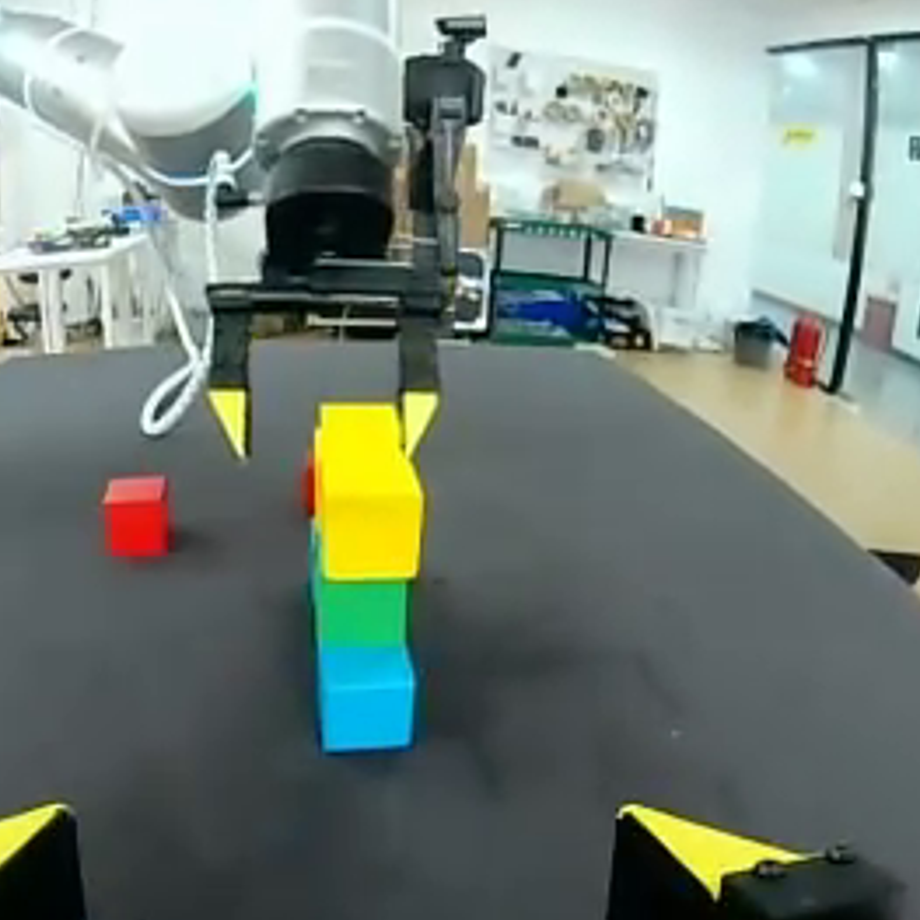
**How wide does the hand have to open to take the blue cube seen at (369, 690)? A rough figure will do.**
3 cm or so.

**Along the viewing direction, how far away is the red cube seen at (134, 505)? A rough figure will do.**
The red cube seen at (134, 505) sits about 35 cm away.

